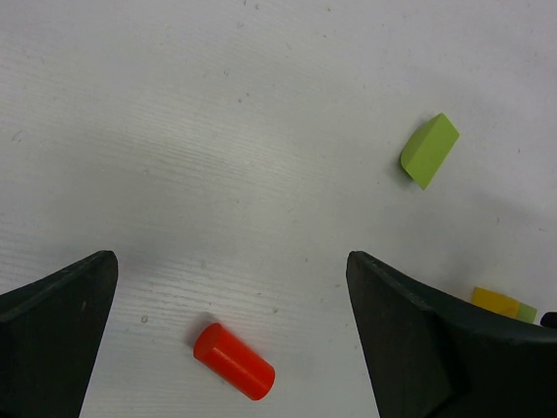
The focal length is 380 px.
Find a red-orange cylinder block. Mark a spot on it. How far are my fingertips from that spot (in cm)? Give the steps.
Where the fingertips would meet: pixel (227, 278), depth ≈ 14.8 cm
Red-orange cylinder block: pixel (219, 350), depth ≈ 22.1 cm
Ahead = object depth - fingertip depth = 22.1 - 14.8 = 7.3 cm
Right of the fingertips ≈ -0.9 cm
Down from the fingertips ≈ 5.4 cm
Total distance = √(ahead² + right² + down²) = √(7.3² + (-0.9)² + 5.4²) = 9.1 cm
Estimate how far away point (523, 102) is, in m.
0.33
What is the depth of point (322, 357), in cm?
27.2
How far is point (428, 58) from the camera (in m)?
0.28
